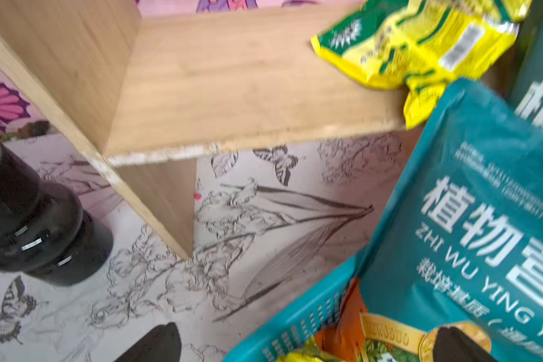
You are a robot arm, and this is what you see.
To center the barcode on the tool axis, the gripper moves 13.3 centimeters to the right and 9.1 centimeters up.
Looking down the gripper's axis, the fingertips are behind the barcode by 18.4 centimeters.
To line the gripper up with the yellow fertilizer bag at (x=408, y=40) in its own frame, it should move 8.8 centimeters to the right and 8.6 centimeters up.
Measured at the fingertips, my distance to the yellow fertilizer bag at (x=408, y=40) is 23.7 centimeters.
